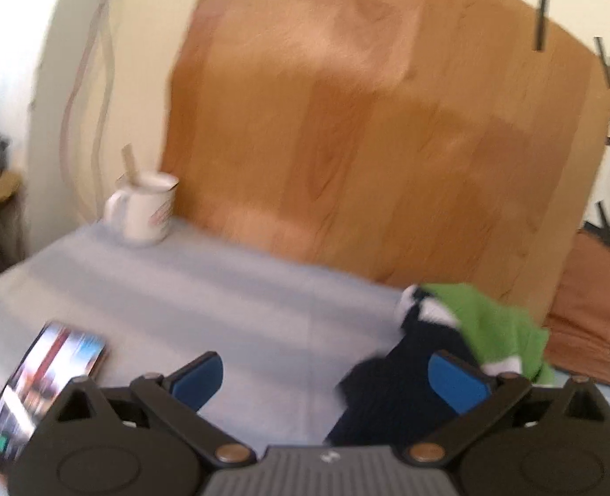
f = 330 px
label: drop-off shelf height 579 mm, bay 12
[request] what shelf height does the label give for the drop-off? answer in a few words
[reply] 579 mm
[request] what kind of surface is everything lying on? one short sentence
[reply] things are lying on what looks like a bed with a pale striped sheet.
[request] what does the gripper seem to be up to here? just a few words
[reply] picking up some clothing or cloth
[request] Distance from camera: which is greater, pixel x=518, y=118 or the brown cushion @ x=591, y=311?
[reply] The brown cushion @ x=591, y=311
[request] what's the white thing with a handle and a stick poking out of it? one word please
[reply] mug
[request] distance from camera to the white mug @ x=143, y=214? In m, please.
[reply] About 0.413 meters
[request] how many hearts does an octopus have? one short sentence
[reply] an octopus has three hearts.
